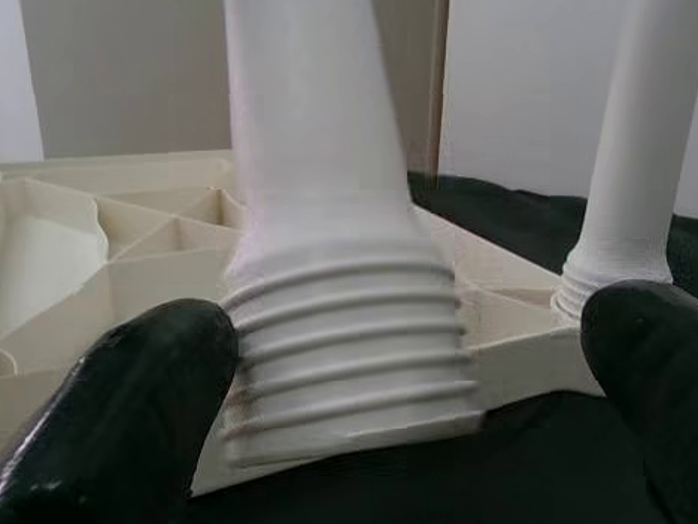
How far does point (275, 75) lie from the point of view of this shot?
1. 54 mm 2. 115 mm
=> 2
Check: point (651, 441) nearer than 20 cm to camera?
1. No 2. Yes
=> 2
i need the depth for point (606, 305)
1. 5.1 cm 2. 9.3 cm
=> 2
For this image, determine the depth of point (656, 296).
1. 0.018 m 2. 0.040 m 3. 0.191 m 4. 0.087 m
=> 4
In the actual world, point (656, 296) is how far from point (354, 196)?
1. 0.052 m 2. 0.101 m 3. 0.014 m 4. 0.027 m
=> 1
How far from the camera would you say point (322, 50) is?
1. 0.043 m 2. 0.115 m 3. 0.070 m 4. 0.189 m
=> 2
